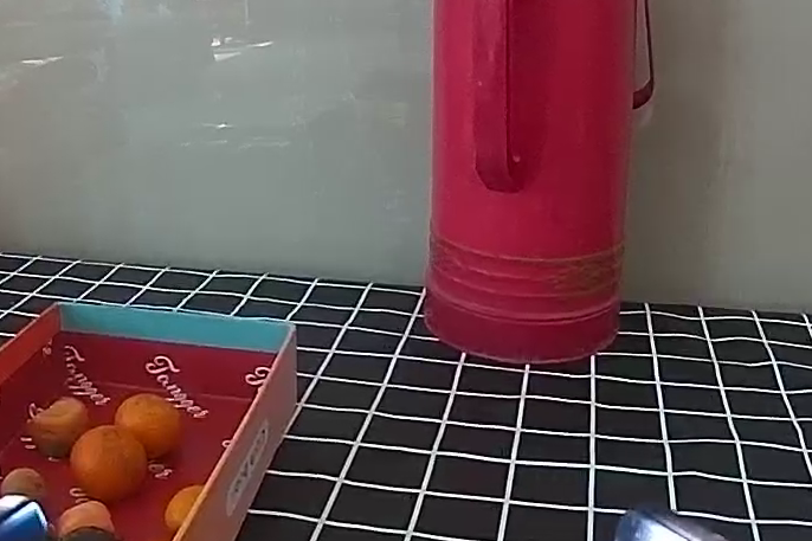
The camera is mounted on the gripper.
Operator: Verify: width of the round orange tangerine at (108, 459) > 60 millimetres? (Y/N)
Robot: N
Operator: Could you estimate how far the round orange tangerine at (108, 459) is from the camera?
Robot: 44.4 centimetres
